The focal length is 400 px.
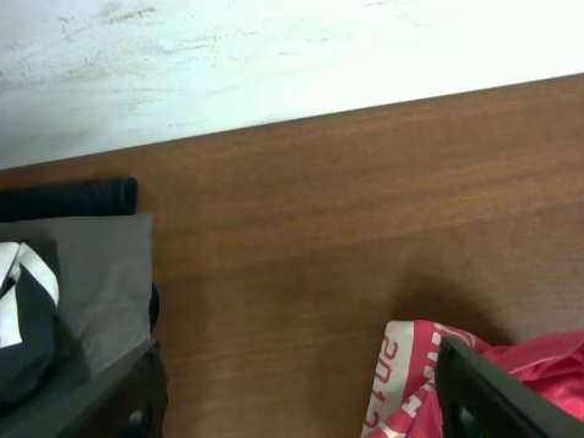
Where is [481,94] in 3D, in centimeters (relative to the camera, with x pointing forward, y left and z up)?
(44.2, -21.6, 14.2)

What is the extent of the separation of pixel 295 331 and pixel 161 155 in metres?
0.233

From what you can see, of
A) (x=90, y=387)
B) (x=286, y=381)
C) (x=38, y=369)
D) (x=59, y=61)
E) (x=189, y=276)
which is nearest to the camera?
(x=90, y=387)

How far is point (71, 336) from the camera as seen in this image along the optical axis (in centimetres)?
29.5

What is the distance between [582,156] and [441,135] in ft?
0.507

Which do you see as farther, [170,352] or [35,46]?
[170,352]

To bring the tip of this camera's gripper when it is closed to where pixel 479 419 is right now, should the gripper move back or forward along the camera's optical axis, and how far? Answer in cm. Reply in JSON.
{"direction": "back", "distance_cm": 2.1}

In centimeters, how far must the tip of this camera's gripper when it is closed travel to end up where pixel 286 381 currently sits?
28.8

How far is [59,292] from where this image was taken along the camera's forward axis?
0.304 meters

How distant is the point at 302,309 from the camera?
0.378 meters

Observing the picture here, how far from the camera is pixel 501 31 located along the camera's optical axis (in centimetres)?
35.6

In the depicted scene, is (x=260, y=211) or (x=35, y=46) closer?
(x=35, y=46)

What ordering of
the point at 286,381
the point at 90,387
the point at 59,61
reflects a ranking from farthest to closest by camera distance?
the point at 286,381 > the point at 59,61 > the point at 90,387

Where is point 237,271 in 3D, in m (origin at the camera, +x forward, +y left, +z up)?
(0.390, 0.053, -0.052)

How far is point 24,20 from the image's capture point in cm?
26.3

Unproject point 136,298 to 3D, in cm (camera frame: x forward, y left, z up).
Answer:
(31.8, 12.3, -6.4)

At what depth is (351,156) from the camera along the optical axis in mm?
423

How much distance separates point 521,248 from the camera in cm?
38.8

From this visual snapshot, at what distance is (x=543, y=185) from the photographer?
40.8 centimetres

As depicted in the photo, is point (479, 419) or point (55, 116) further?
point (55, 116)

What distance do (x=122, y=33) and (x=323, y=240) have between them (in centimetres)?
24.4

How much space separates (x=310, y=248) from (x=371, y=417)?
16.0 cm

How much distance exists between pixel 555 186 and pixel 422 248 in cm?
16.2

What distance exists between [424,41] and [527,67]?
0.153 m

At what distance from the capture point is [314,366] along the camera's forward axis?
362 mm

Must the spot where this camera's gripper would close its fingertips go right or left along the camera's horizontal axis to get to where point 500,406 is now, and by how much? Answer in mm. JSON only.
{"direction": "right", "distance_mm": 33}

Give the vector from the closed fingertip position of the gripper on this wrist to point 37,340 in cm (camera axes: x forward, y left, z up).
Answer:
(17.7, 17.5, -4.9)
